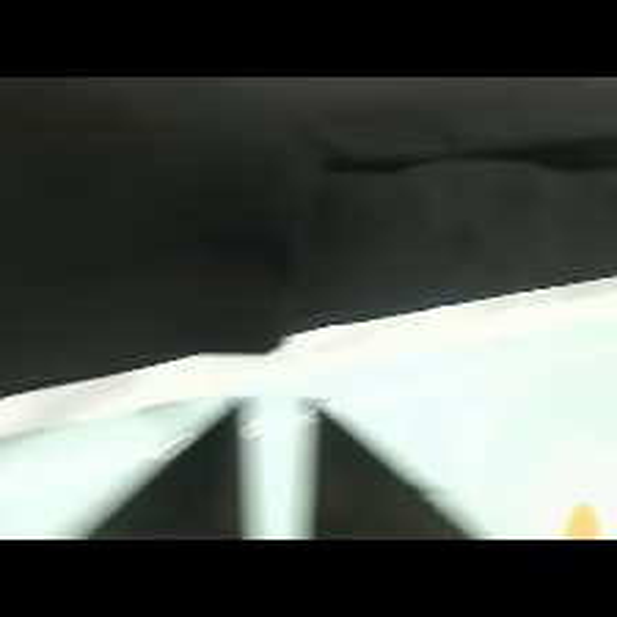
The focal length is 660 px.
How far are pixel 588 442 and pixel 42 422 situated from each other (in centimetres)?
33.7

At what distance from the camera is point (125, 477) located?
0.898ft

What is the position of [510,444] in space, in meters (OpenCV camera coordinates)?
(0.132, 0.074, 0.390)

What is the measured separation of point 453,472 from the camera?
36.6 centimetres

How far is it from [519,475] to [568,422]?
0.055m

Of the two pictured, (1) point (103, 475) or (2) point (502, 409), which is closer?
(1) point (103, 475)

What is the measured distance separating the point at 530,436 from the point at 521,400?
0.075 ft

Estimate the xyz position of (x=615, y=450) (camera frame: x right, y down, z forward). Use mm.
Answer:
(218, 87, 440)

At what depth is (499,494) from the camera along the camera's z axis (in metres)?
0.383

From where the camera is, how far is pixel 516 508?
0.390 metres

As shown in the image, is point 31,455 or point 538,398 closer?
point 31,455

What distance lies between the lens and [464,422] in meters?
0.372

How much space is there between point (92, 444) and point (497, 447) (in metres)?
0.233

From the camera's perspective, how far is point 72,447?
26.4 cm

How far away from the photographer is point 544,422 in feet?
1.332

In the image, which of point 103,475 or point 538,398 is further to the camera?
point 538,398

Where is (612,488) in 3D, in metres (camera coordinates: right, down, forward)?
(0.214, 0.112, 0.436)

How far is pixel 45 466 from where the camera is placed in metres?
0.259

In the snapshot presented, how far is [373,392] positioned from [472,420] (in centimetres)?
7.4

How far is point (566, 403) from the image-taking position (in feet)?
1.370

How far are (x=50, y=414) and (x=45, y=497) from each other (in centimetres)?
3.2
